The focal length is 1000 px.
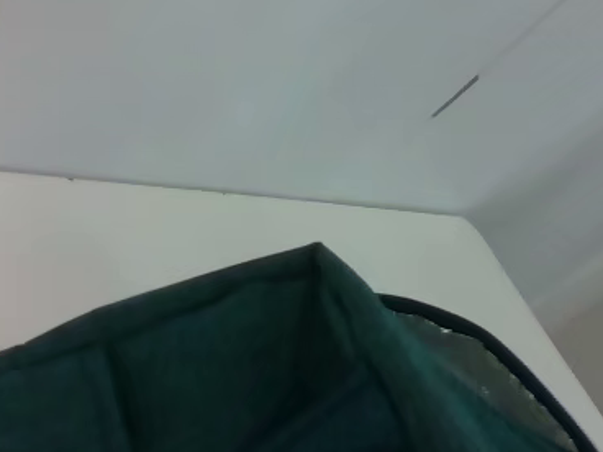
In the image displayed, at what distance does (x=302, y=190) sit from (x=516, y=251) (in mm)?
475

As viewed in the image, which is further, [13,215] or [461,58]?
[461,58]

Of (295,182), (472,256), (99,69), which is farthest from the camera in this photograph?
(472,256)

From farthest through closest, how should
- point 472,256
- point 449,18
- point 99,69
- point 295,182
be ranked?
point 472,256, point 295,182, point 449,18, point 99,69

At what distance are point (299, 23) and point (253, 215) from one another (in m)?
0.175

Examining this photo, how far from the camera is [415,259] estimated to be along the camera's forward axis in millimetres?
795

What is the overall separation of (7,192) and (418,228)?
0.418m

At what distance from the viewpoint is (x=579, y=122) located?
84.2 centimetres

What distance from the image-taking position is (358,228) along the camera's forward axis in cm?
75.5

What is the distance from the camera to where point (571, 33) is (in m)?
0.680

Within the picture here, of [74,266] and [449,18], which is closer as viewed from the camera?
[74,266]

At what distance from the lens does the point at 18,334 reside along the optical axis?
0.441m

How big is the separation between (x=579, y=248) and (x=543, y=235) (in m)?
0.141

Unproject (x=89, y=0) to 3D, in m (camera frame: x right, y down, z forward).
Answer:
(-0.089, -0.095, 0.425)

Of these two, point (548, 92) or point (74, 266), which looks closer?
point (74, 266)

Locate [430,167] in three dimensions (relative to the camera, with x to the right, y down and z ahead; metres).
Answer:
(0.100, -0.045, 0.776)

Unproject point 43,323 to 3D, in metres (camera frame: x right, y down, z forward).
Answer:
(-0.117, 0.045, 0.456)

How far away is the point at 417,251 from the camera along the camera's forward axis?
2.636 feet

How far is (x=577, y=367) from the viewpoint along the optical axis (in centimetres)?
153.1

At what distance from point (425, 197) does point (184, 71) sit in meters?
0.371

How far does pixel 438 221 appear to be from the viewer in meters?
0.876

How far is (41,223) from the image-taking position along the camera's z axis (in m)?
0.500

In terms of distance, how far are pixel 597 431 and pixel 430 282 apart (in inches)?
8.13
